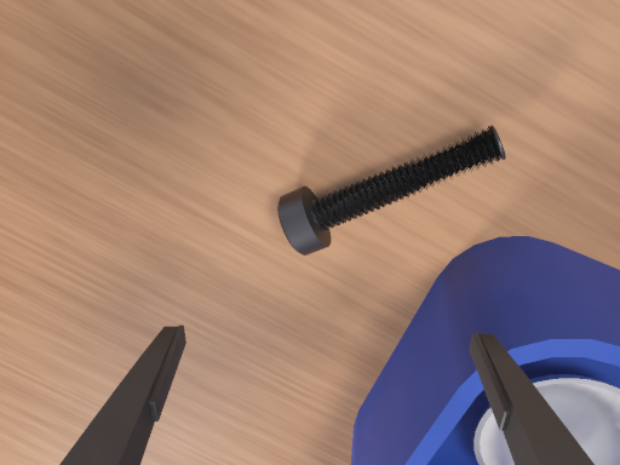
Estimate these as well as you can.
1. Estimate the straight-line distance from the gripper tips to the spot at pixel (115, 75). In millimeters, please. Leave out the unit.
163
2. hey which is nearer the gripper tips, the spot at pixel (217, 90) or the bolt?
bolt
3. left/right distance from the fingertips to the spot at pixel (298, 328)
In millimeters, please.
14 to the left
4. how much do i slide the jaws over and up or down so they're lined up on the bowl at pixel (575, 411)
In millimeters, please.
136 to the right, then 112 down
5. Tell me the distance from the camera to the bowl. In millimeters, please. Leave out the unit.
264
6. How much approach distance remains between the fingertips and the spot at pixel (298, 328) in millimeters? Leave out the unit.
99
